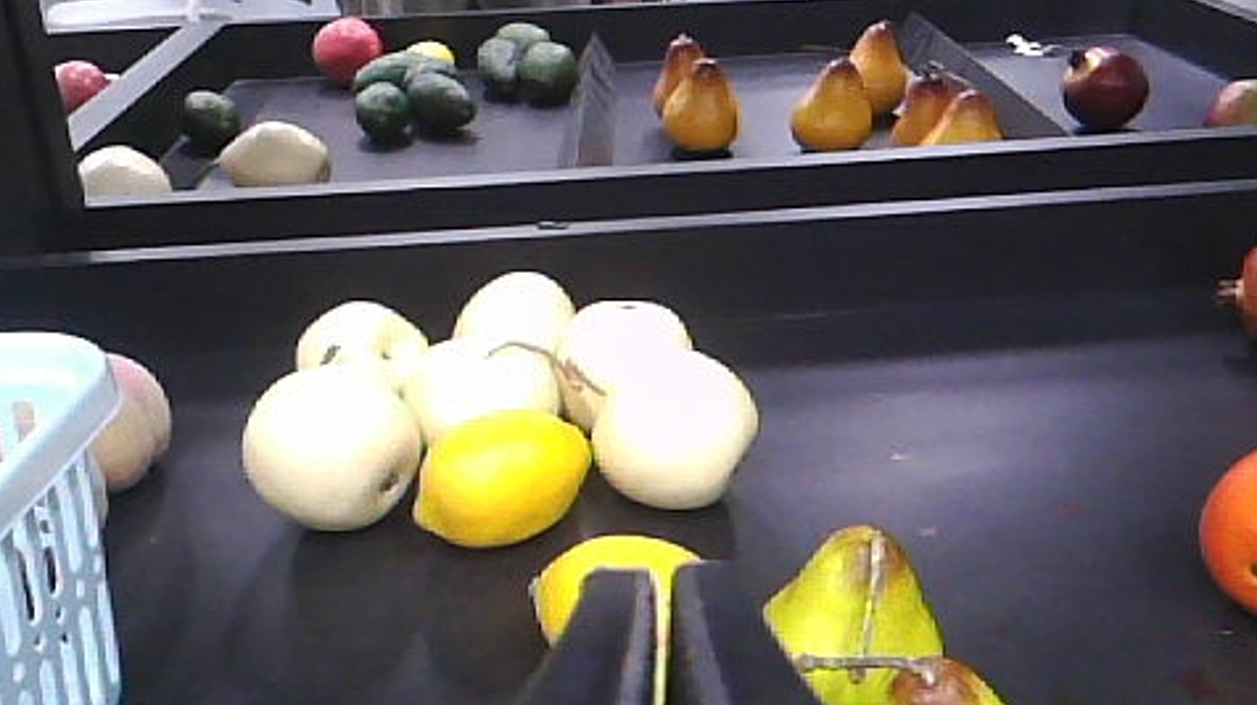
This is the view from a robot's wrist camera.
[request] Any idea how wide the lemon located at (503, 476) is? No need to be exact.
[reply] 7 centimetres.
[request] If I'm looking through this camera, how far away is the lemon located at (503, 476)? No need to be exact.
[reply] 63 centimetres.
